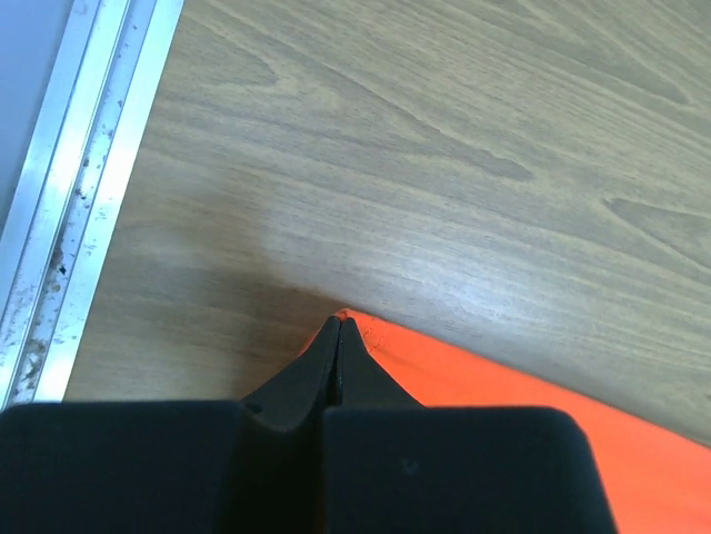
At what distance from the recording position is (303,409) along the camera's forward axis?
7.3 centimetres

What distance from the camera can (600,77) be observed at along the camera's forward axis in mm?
230

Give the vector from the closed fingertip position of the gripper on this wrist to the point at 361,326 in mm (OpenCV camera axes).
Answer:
(7, 9, 55)

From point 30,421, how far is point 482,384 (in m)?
0.218

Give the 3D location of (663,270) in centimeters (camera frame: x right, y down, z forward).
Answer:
(18.3, -0.1, 25.8)

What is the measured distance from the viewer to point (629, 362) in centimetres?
25.8

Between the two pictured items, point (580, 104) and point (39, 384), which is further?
point (580, 104)

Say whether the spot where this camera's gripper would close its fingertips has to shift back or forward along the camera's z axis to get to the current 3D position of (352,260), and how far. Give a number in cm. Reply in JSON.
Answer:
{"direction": "forward", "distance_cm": 5.2}

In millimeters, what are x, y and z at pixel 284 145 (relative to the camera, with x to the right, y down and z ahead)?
(-32, -55, 187)

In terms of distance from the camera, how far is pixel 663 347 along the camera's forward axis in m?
0.265

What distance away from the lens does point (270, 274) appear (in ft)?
0.628

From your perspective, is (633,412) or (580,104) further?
(633,412)

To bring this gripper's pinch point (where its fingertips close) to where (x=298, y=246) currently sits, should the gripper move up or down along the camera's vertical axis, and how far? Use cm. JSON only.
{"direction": "up", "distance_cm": 2.8}

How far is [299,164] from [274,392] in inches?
5.02

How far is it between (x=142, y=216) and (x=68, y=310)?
54 mm

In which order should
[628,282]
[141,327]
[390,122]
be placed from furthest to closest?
[628,282] → [390,122] → [141,327]

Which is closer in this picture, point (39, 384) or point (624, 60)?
point (39, 384)

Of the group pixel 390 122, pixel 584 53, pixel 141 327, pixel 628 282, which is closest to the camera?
pixel 141 327

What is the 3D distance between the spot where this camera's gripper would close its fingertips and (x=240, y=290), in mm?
61

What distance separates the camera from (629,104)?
0.238 m

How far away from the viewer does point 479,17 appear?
0.207 meters

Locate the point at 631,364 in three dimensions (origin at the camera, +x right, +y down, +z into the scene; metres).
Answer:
(0.164, 0.055, 0.259)

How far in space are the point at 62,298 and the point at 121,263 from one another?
37 mm

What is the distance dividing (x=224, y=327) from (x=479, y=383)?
13.1 centimetres

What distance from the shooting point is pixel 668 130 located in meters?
0.248

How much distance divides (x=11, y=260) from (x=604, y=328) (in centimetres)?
30.1

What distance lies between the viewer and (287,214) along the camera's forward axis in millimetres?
191
